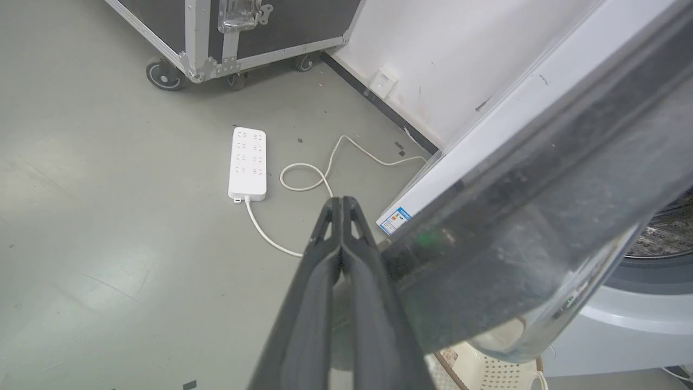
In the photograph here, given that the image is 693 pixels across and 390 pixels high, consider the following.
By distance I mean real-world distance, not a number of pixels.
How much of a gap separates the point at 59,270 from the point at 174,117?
18.92 inches

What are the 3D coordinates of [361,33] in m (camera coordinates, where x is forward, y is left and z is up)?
(1.096, -0.076, 0.651)

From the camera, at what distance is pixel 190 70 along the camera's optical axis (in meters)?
0.66

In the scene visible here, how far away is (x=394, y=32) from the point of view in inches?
40.05

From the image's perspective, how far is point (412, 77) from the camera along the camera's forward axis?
3.478 feet

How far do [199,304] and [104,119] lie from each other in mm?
573

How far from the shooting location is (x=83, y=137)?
641mm

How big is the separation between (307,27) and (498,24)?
0.60 meters

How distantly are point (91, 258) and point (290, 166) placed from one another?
508 millimetres

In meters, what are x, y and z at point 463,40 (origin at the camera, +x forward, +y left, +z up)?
(0.892, -0.410, 0.512)

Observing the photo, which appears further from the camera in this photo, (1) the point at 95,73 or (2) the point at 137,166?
(1) the point at 95,73

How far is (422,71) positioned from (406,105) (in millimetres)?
150

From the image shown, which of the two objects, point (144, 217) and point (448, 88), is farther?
point (448, 88)

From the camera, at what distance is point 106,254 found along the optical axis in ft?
1.72

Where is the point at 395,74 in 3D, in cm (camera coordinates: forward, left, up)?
(109.5, -21.5, 47.6)

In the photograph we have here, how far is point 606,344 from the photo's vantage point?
1.695 feet

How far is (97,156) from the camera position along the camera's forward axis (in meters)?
0.63

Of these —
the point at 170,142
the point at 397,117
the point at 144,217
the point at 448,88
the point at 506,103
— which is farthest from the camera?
the point at 397,117

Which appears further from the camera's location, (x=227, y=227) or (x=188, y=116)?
(x=188, y=116)

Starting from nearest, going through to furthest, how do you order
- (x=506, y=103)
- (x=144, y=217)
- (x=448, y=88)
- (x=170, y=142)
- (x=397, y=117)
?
1. (x=506, y=103)
2. (x=144, y=217)
3. (x=170, y=142)
4. (x=448, y=88)
5. (x=397, y=117)

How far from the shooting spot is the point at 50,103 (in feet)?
2.16

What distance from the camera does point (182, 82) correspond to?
2.701 feet

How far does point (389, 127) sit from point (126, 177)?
36.30 inches
